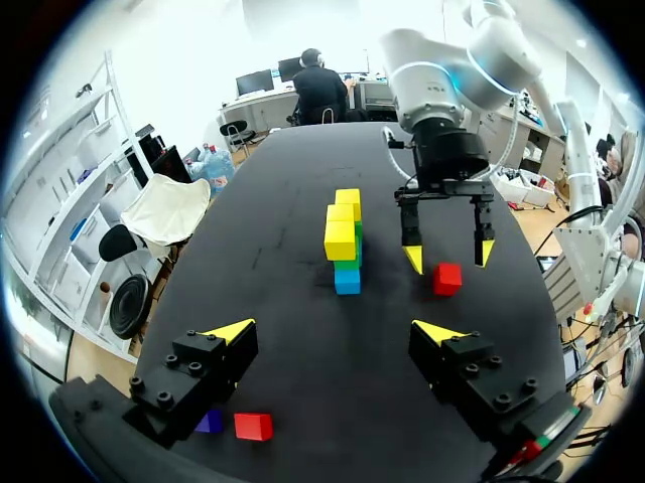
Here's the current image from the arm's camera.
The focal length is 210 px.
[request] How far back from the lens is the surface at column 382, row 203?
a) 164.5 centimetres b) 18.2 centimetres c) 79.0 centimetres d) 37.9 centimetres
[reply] d) 37.9 centimetres
